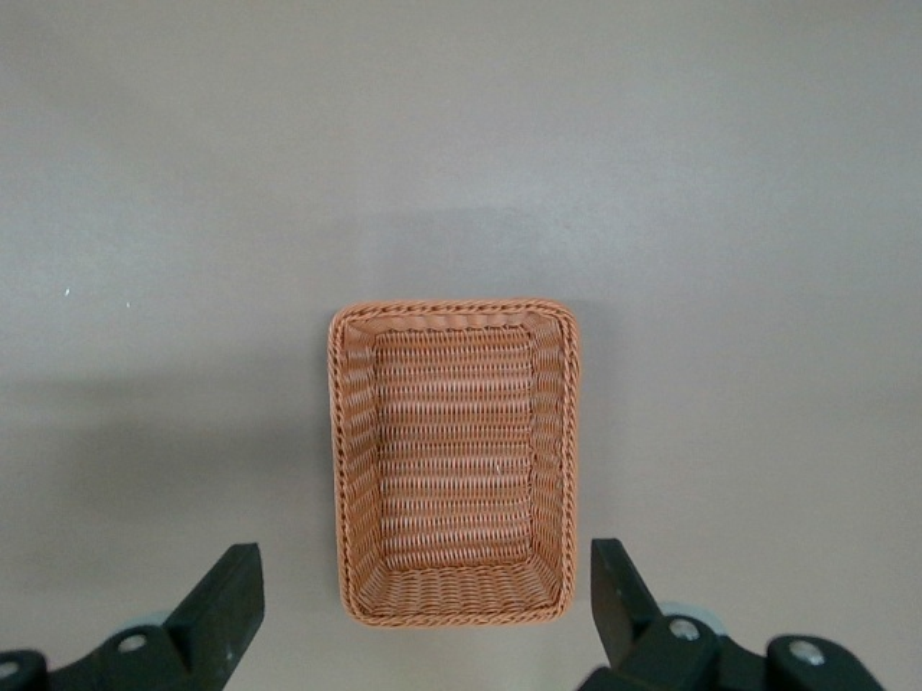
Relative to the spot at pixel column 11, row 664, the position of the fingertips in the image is higher.
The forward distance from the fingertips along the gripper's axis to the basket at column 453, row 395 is 43.7cm.
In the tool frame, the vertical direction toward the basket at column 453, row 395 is down.
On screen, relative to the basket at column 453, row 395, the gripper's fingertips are lower.
